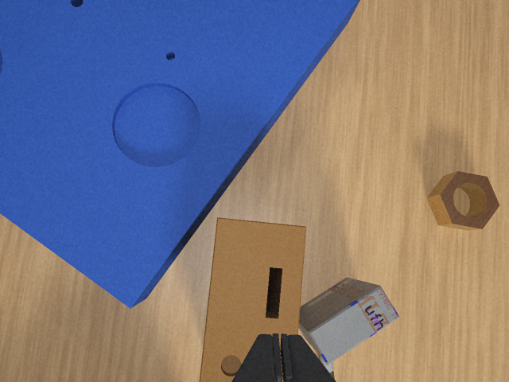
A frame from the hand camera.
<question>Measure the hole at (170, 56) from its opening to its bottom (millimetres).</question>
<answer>7</answer>
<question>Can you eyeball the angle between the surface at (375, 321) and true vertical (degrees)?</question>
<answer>90</answer>
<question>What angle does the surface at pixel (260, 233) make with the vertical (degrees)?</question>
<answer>90</answer>
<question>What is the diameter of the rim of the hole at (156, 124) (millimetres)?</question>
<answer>46</answer>
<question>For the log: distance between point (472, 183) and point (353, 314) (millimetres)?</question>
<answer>119</answer>
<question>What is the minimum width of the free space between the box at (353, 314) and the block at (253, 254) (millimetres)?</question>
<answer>8</answer>
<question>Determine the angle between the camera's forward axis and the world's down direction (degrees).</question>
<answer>9</answer>
